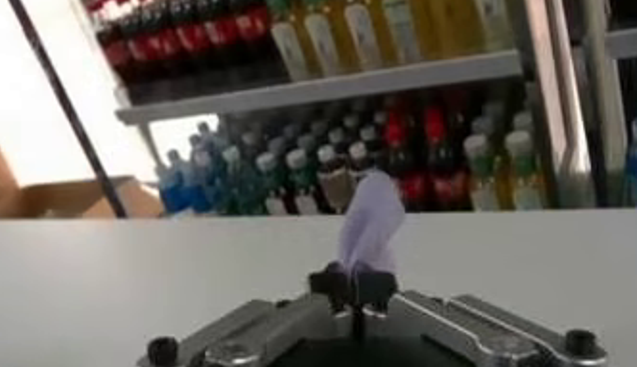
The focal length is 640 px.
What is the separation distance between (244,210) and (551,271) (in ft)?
3.364

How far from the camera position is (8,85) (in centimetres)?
265.4

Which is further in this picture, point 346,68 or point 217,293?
point 346,68

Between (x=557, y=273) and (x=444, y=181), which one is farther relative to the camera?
(x=444, y=181)

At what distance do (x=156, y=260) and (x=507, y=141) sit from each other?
63.9cm

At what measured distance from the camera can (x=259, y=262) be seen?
1.688ft

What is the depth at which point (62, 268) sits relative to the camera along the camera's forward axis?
63.3 cm

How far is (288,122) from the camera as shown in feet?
4.617

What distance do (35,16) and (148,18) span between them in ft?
4.462

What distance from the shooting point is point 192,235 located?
59.7 centimetres

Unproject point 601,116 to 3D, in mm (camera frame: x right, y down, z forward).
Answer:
(415, -99, 914)

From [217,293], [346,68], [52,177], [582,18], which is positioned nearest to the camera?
[217,293]

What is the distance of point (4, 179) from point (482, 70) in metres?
2.496

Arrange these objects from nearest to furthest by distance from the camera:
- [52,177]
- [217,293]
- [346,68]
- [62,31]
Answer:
[217,293], [346,68], [62,31], [52,177]

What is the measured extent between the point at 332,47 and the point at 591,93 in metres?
0.422

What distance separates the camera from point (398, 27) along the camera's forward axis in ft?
3.278

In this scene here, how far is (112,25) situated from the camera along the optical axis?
4.246 feet

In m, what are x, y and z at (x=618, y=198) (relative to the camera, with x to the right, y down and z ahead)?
(0.468, 0.023, 0.977)

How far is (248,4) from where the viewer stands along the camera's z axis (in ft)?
3.671

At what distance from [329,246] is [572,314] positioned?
0.198m

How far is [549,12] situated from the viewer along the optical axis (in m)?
0.773

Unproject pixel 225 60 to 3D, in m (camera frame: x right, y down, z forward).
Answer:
(-0.176, -0.235, 1.206)

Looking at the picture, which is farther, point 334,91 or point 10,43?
point 10,43
